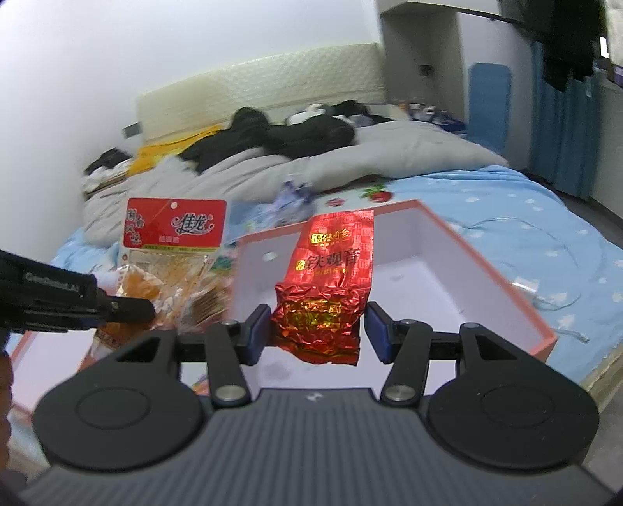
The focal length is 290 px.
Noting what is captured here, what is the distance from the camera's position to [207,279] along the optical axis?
0.211m

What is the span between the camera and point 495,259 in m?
0.461

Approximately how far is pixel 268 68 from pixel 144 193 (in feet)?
4.139

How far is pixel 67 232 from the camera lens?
135.3cm

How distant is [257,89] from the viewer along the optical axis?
1.752 meters

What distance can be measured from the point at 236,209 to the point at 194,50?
1690mm

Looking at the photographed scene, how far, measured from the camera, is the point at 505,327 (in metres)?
0.261

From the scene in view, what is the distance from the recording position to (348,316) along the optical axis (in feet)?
0.437

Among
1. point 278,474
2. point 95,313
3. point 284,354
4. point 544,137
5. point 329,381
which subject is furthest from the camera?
point 544,137

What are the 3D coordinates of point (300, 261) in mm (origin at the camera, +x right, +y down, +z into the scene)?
(-9, 12, 165)

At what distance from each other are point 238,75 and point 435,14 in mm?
1436

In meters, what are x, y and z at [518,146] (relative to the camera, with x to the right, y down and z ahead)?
(1.560, -0.730, 1.755)

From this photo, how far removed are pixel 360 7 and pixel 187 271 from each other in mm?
2217

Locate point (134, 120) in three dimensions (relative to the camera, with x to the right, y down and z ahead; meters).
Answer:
(-1.405, -0.933, 1.761)

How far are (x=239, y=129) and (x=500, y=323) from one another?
1.113 m

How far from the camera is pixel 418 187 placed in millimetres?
750

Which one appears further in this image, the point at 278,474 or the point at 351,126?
the point at 351,126

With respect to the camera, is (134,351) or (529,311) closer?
(134,351)

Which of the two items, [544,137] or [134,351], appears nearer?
[134,351]

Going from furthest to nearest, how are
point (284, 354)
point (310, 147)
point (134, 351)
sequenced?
point (310, 147), point (284, 354), point (134, 351)

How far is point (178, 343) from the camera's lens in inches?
3.17

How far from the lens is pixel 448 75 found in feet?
5.321

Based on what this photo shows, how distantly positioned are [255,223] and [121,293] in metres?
0.498
